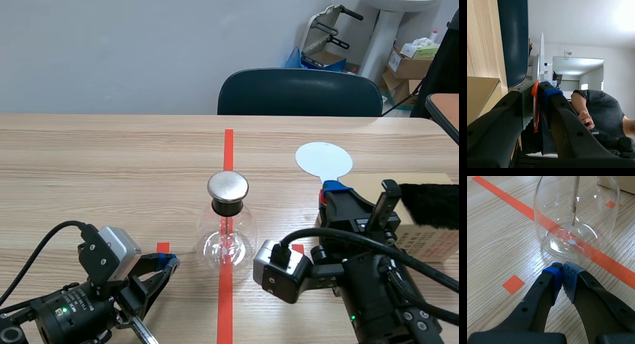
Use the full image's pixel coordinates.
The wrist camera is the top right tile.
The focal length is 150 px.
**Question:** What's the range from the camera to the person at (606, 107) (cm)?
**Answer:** 108.3 cm

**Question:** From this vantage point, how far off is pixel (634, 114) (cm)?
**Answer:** 256.7 cm

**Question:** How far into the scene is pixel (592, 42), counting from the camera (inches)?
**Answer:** 97.5 in

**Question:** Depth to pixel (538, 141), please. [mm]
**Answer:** 996 mm

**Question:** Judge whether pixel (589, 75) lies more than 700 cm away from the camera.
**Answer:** no

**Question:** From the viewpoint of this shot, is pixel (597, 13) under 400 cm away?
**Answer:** yes

